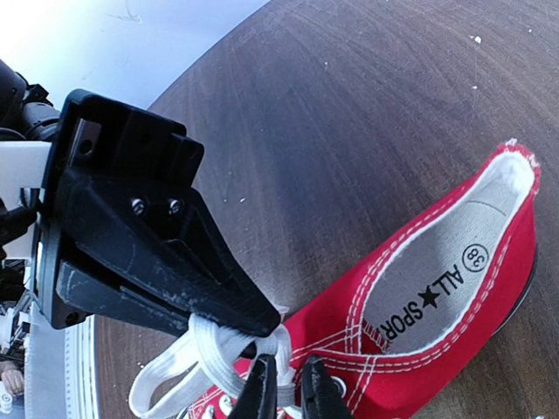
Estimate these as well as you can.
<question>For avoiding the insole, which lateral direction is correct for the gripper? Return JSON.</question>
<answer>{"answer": "left"}</answer>
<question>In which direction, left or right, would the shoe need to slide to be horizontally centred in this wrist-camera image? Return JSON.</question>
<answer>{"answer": "left"}</answer>
